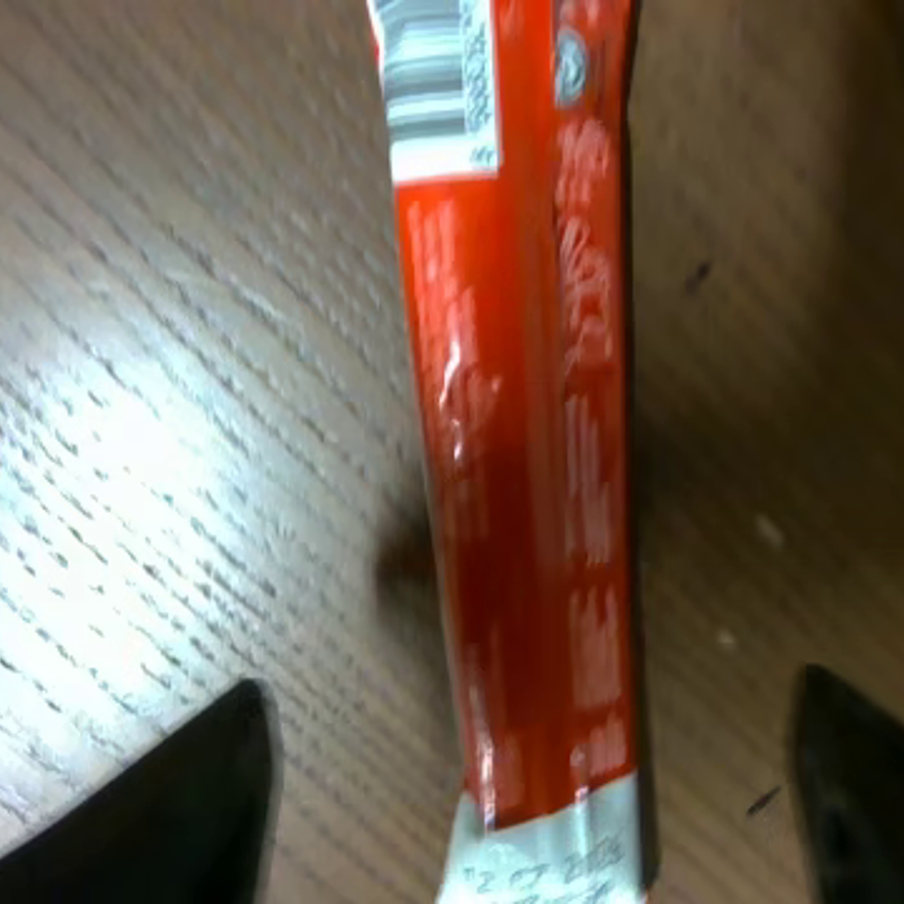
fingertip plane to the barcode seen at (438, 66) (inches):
0.8
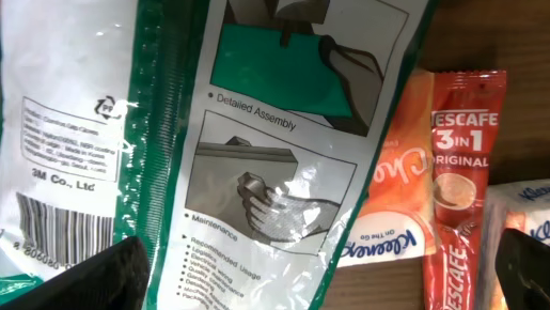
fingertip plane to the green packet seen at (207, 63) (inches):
1.2
